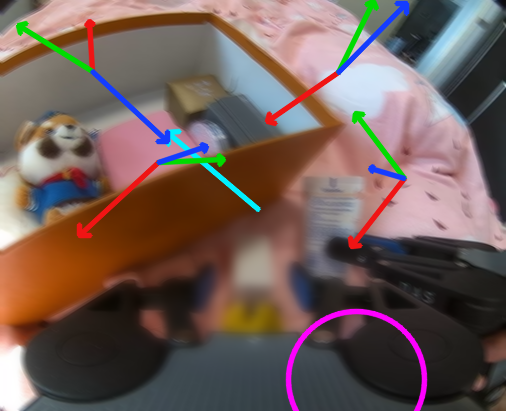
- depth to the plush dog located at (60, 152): 11.6 cm
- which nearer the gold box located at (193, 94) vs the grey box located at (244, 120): the grey box
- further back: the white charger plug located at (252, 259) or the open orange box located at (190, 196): the white charger plug
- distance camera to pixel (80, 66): 16.5 cm
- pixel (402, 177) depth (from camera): 25.9 cm
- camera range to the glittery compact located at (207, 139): 17.7 cm
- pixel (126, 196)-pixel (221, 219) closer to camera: pixel (126, 196)
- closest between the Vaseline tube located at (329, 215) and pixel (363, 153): the Vaseline tube located at (329, 215)
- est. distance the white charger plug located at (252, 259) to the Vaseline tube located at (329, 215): 7.1 cm
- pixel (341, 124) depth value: 15.7 cm
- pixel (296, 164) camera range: 17.6 cm
